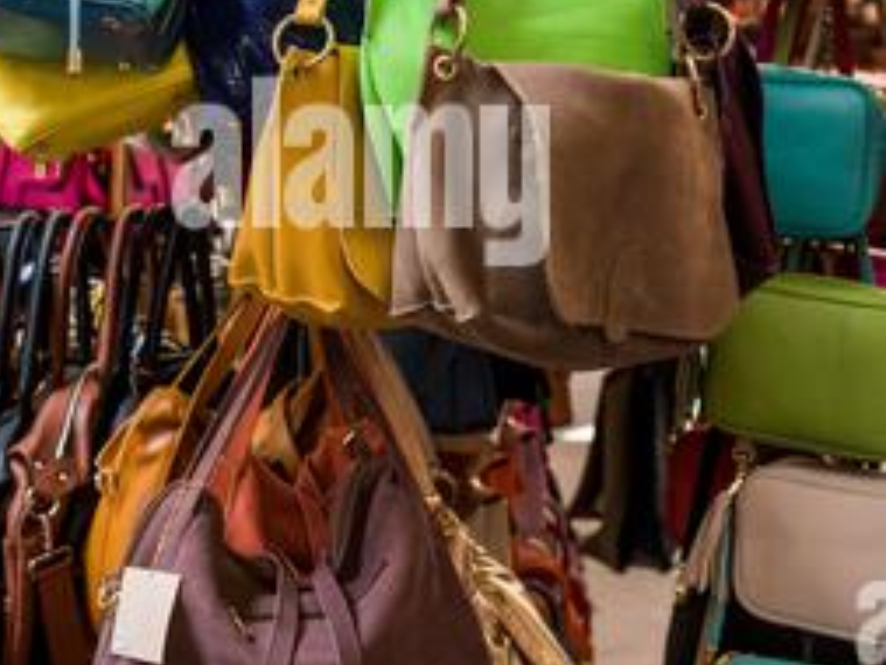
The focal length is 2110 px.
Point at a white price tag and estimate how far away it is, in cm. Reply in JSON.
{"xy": [145, 614], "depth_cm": 167.9}
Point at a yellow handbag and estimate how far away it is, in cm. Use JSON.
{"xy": [155, 456], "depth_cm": 184.1}
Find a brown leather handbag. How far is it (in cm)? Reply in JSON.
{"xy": [61, 491], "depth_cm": 185.1}
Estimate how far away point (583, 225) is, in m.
1.585
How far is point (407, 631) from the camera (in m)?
1.720
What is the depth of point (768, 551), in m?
2.023
